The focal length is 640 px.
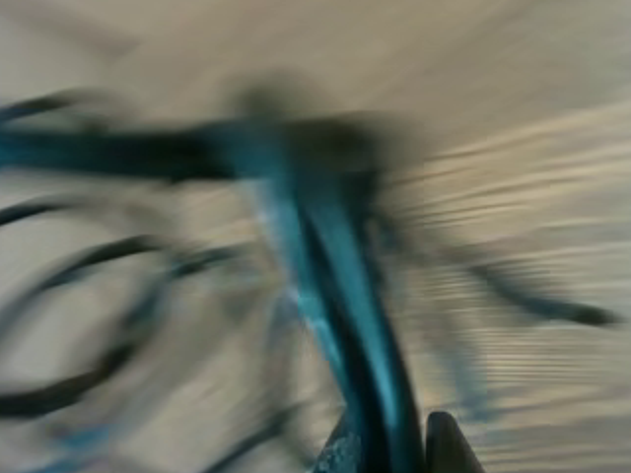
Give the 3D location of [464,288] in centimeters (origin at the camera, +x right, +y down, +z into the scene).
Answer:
(9.8, 3.4, 41.4)

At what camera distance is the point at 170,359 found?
73.9 centimetres

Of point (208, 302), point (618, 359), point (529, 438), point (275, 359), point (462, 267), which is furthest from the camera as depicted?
point (208, 302)

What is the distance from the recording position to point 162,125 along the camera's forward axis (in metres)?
0.917

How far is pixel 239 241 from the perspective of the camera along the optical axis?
2.182 ft

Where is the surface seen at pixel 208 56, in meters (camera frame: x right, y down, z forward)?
(-0.135, -0.233, 0.845)

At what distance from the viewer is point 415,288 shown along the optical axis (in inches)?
17.78

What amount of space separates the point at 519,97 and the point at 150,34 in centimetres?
78.8

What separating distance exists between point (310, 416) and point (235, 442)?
116mm

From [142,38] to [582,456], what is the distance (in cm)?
96.2

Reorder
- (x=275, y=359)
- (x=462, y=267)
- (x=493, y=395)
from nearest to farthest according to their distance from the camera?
(x=493, y=395), (x=462, y=267), (x=275, y=359)

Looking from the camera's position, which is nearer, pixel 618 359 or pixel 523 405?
pixel 618 359

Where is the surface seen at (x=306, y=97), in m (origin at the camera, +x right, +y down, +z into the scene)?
(-0.007, -0.134, 0.623)

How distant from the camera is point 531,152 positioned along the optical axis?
15.25 inches

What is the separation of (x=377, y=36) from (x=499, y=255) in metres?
0.249

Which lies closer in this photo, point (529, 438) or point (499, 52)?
point (529, 438)

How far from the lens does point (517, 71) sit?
409 mm

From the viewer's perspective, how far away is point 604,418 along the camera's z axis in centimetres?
31.8

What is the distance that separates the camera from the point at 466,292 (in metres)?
0.412

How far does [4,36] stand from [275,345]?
0.731m

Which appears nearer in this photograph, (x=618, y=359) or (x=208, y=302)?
(x=618, y=359)

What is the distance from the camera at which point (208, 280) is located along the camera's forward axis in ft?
2.307

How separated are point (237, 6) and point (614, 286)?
0.623 meters
